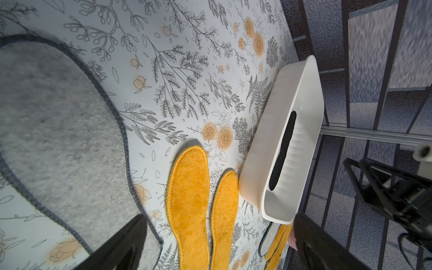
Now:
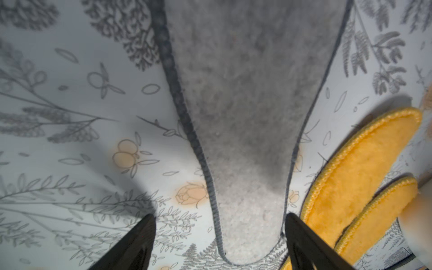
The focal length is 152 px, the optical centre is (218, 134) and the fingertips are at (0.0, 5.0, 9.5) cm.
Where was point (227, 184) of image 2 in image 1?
[91, 229]
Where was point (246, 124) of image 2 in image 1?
[87, 192]
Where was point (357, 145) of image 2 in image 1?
[176, 171]
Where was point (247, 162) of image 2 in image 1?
[99, 210]
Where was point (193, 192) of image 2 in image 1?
[65, 248]
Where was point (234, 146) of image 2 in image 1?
[84, 206]
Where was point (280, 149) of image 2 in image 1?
[120, 194]
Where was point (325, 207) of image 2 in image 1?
[178, 210]
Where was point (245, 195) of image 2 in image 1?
[109, 230]
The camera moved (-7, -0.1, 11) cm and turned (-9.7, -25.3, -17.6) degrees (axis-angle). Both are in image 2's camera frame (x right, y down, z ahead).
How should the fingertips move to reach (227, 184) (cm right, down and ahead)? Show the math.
Same point in image 1: (91, 229)
Lens distortion: small
Corrected for the turn = (91, 229) rotated by (9.7, 25.3, 17.6) degrees = (170, 159)
Shift in x = 170 - 227 = -57 px
Pixels from centre = 170 - 218 = -48 px
Depth = (focal length * move right - pixels from centre * move ahead) / shift = (152 * (-7) - (-48) * 11) / (-57) = (-1064 - (-528)) / (-57) = -536 / (-57) = 9.4 cm
Right of the camera ~ 0.6 cm
Down from the camera ~ 2.9 cm
From the fingertips = (right, down, depth) - fingertips = (0.6, 2.9, 9.4) - (0.0, 5.0, 9.5) = (0.6, -2.1, -0.1) cm
Between the fingers? no
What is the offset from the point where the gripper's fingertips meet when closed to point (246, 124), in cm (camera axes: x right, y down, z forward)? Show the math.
Same point in image 1: (87, 192)
Lens distortion: small
Corrected for the turn = (87, 192) rotated by (9.7, 25.3, 17.6) degrees = (173, 132)
Shift in x = 173 - 246 = -73 px
Pixels from centre = 173 - 218 = -45 px
Depth = (focal length * move right - pixels from centre * move ahead) / shift = (152 * (-7) - (-45) * 11) / (-73) = (-1064 - (-495)) / (-73) = -569 / (-73) = 7.8 cm
Right of the camera = (x - centre x) * depth / focal length = (246 - 218) * 7.8 / 152 = 1.4 cm
Down from the camera = (y - centre y) * depth / focal length = (124 - 134) * 7.8 / 152 = -0.5 cm
From the fingertips = (right, down, depth) - fingertips = (1.4, -0.5, 7.8) - (0.0, 5.0, 9.5) = (1.4, -5.5, -1.7) cm
Between the fingers? no
